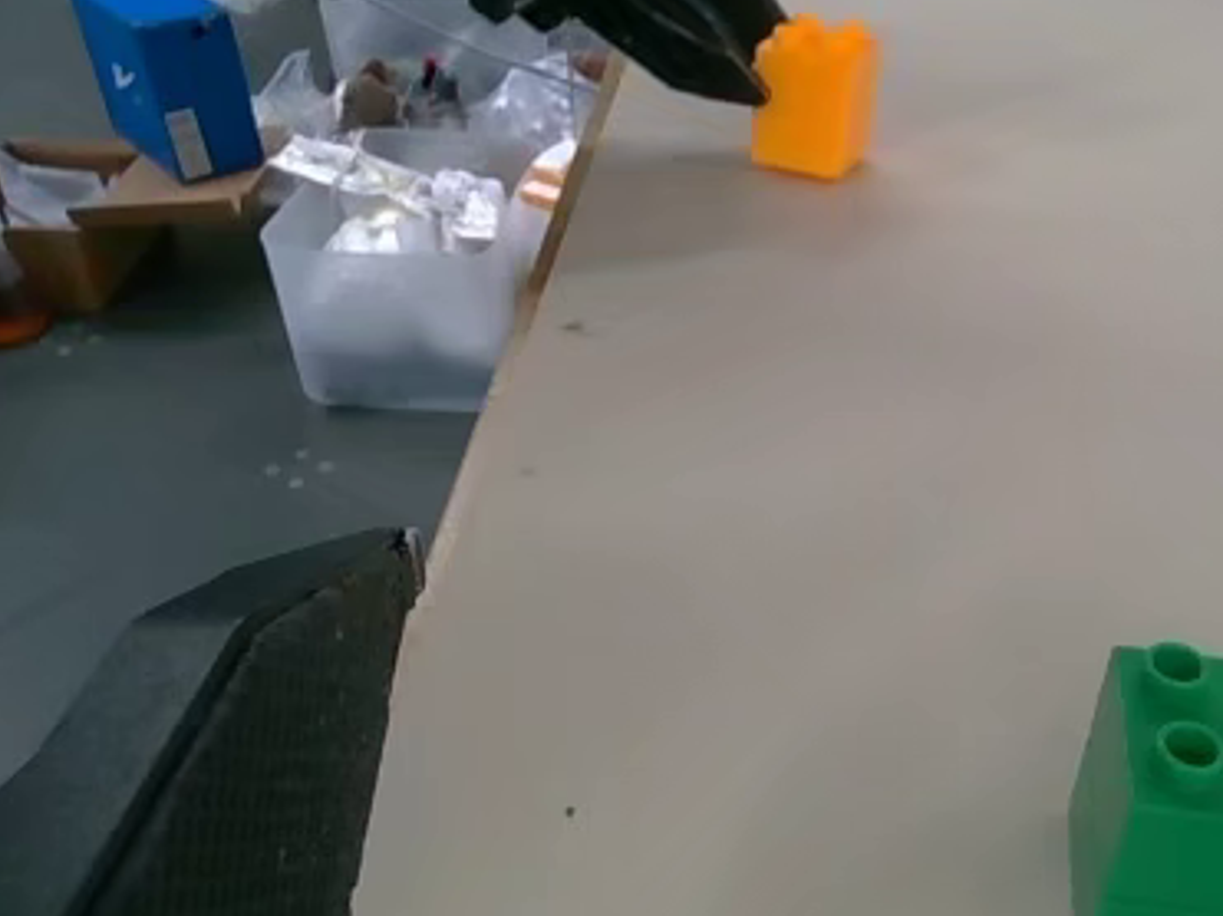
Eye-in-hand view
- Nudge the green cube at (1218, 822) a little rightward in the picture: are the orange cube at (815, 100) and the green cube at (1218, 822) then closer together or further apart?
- further apart
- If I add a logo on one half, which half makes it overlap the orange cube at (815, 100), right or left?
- right
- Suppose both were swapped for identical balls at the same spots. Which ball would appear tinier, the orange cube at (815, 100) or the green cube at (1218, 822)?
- the orange cube
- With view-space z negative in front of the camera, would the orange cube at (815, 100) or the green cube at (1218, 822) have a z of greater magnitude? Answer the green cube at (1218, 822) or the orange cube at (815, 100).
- the orange cube
